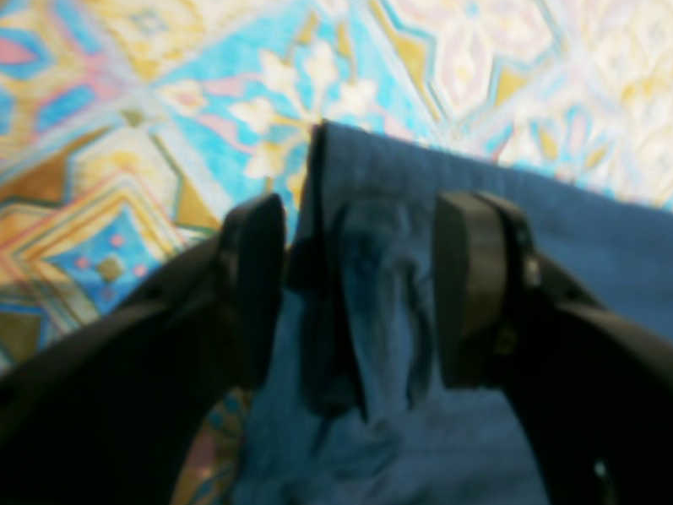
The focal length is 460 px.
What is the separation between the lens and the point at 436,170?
191mm

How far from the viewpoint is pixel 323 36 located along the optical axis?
18.3 centimetres

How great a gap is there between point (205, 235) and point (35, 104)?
0.071m

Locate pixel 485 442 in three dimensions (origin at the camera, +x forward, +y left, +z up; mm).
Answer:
(185, -62, -78)

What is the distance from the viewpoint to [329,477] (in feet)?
0.566

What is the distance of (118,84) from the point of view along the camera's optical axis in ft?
0.555

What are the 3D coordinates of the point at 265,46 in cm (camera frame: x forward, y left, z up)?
(17.8, 2.7, 7.9)

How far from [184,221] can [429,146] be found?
0.340 feet

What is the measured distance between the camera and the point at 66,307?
0.169 meters

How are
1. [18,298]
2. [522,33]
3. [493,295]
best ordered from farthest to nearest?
[522,33] → [18,298] → [493,295]

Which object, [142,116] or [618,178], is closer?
[142,116]

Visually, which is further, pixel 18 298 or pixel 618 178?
pixel 618 178

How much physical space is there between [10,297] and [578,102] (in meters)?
0.247

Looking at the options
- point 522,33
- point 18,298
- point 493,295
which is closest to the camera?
point 493,295

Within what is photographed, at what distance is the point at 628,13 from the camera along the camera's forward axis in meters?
0.214

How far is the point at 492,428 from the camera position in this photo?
0.604 feet

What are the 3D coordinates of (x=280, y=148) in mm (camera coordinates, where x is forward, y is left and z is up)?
(181, 21, 41)

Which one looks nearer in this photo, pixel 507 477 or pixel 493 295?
pixel 493 295

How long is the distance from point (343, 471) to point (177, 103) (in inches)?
5.92

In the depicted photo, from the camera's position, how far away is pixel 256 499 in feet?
0.560

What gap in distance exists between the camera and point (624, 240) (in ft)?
0.674

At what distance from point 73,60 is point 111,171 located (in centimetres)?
4.0

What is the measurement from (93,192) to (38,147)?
2.2 centimetres
